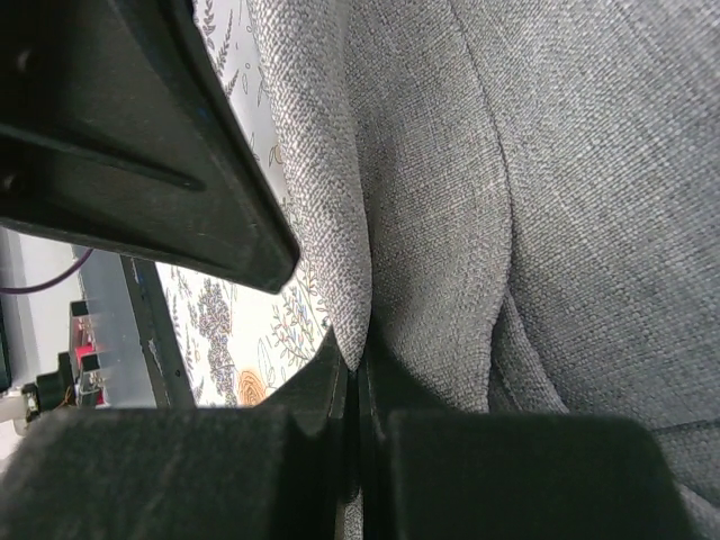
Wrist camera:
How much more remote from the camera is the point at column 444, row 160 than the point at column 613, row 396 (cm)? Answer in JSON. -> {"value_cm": 3}
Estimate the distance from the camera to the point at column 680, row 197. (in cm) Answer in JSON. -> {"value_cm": 8}
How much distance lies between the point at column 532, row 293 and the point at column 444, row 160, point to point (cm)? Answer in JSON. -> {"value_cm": 4}
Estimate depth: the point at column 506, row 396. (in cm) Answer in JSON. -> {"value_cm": 11}
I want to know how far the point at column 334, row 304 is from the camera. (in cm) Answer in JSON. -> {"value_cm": 12}
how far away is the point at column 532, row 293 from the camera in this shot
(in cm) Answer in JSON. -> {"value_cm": 11}
